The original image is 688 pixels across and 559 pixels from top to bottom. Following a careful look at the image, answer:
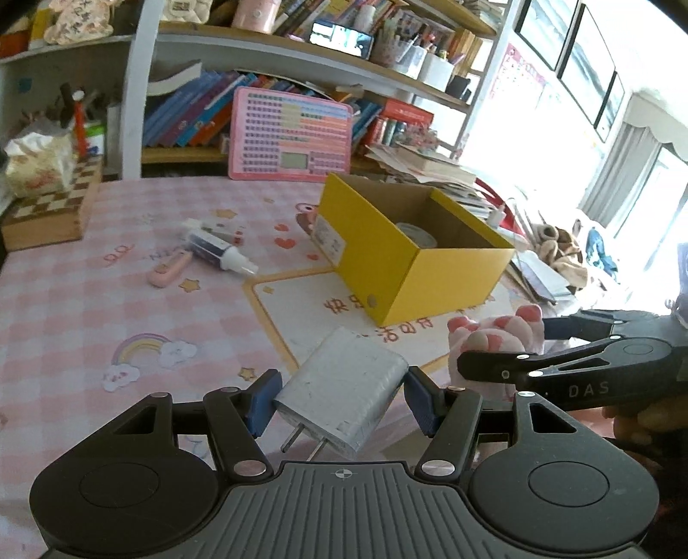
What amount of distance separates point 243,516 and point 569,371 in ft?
0.45

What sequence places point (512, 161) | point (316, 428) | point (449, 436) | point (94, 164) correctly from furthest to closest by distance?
point (512, 161) → point (94, 164) → point (316, 428) → point (449, 436)

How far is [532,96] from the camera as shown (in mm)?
1331

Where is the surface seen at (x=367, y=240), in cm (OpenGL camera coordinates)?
(2.8, 7.1, -40.1)

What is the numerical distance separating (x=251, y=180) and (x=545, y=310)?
70.0 centimetres

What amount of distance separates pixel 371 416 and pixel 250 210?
50.5 cm

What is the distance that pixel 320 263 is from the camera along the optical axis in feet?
1.56

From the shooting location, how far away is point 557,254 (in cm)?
166.7

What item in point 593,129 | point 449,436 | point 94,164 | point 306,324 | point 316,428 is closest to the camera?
point 449,436

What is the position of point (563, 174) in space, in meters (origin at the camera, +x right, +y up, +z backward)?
(1.800, 1.008, -2.062)

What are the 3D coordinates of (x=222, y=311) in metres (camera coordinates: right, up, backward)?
(-0.137, -0.016, -0.343)

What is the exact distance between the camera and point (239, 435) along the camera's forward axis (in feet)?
0.24

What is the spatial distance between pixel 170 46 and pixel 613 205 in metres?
4.11

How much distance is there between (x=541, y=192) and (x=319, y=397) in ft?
7.86

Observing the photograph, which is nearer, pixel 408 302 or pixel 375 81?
pixel 408 302

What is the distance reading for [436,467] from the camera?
60 mm

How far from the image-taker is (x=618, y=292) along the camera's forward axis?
222.2cm

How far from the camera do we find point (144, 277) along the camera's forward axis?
342mm

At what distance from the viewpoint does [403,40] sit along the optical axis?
0.62 meters

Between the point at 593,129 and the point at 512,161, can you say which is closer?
the point at 512,161

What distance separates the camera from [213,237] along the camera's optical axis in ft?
1.29

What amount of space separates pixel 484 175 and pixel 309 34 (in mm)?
1112

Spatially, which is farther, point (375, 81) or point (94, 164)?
point (375, 81)
